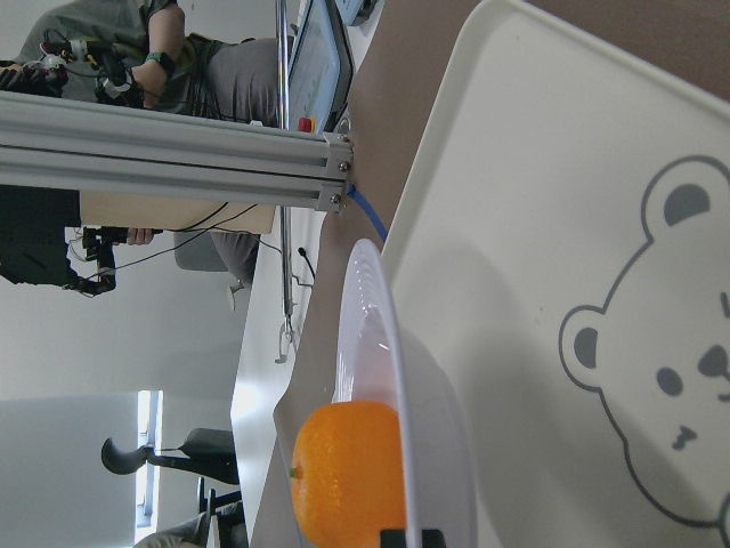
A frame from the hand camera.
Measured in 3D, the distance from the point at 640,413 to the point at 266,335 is 107.4 cm.
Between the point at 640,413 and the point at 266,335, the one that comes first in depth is the point at 640,413.
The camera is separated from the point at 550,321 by 24.4 cm.
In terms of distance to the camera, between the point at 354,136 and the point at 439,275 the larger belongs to the point at 354,136.
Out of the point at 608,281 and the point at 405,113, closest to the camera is the point at 608,281.
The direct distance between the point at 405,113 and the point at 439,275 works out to 13.2 cm.
